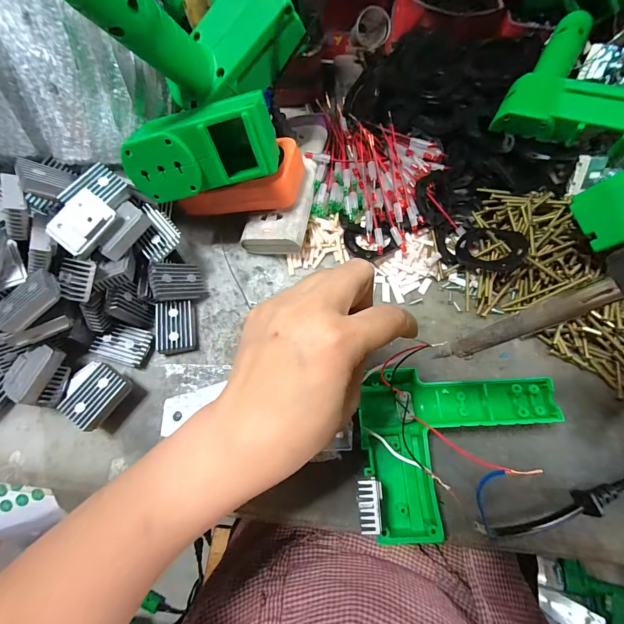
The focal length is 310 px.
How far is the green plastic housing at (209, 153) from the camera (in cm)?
25.6
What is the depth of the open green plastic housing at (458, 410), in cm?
24.4
